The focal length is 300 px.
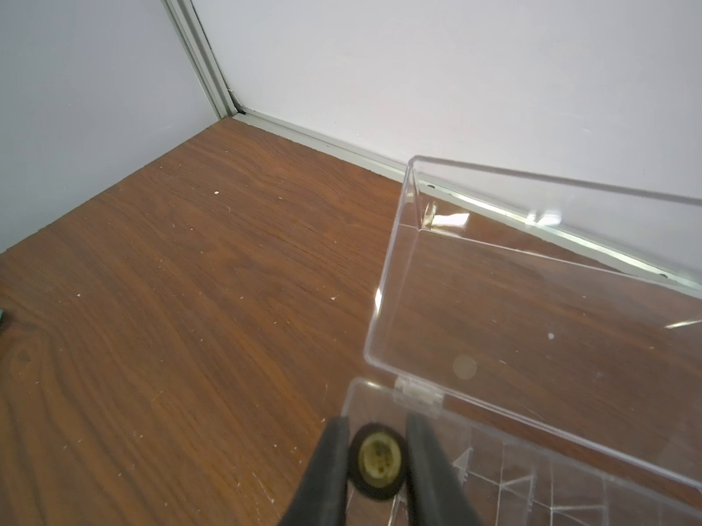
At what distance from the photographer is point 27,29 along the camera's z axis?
0.36 m

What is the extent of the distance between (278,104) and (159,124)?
7.83 inches

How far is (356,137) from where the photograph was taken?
0.43 m

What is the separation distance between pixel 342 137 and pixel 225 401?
363mm

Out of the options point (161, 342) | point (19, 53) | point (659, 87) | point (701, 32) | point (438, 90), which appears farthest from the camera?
point (19, 53)

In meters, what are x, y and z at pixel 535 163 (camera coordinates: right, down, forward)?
(0.190, -0.096, 0.295)

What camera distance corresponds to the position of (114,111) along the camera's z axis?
448 mm

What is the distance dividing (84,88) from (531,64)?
1.802 ft

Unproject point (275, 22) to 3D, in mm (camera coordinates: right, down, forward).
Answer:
(-98, -296, 391)

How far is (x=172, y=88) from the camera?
1.609ft

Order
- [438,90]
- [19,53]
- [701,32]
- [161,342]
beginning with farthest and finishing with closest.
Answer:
[19,53], [438,90], [161,342], [701,32]

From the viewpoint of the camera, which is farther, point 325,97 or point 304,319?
point 325,97

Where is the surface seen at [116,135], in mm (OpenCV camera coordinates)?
(-356, -181, 461)

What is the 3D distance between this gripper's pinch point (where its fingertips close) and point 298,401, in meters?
0.16

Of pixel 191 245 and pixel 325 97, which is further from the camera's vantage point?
pixel 325 97

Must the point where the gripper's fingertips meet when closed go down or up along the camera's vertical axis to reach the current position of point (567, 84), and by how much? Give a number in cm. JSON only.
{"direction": "up", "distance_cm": 19.1}

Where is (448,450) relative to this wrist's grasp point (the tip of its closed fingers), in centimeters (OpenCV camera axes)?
(6.2, 7.0, 10.4)

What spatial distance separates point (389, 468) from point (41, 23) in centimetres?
57.2

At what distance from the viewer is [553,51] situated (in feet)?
0.76

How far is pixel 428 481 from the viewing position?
0.06 m

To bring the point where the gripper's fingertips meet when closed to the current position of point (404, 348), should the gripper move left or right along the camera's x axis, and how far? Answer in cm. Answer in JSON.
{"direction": "right", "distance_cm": 4.3}

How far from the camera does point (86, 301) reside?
32.9 centimetres

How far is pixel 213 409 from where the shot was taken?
242 mm

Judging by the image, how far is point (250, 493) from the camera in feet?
0.67

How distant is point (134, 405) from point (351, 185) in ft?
1.04

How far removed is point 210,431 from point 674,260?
435mm
